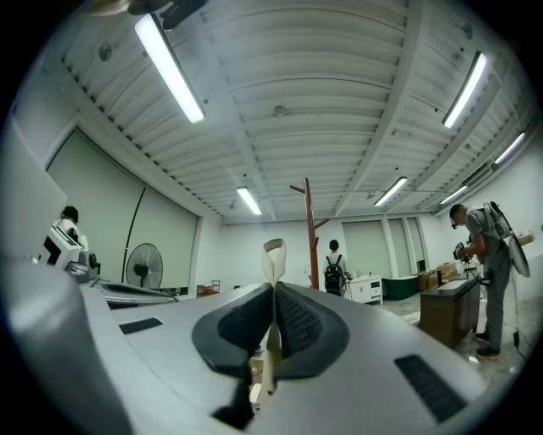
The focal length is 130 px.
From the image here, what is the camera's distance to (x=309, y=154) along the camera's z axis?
2.347 m

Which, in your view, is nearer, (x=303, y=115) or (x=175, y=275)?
(x=303, y=115)

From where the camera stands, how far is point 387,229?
4.337 metres

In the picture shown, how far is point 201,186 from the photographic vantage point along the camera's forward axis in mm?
3308

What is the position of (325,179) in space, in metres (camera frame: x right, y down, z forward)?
(1.301, -1.011, 3.065)

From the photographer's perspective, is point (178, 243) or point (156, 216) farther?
point (178, 243)

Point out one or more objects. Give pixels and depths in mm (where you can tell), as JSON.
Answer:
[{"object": "backpack", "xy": [333, 273]}, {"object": "coat rack", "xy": [311, 231], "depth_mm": 730}]

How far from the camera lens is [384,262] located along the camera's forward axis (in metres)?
4.097

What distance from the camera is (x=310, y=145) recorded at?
7.063 ft

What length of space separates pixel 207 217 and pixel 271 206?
2.456 metres

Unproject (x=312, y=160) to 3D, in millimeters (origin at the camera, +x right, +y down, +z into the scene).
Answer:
(806, -1239, 2493)

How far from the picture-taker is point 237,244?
5118 millimetres

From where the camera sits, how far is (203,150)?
2.204 metres

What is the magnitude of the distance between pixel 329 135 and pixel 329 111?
0.443 meters

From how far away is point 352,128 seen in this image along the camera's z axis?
5.664 ft

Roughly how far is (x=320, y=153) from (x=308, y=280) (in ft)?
12.940

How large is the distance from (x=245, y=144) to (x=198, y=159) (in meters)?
1.179
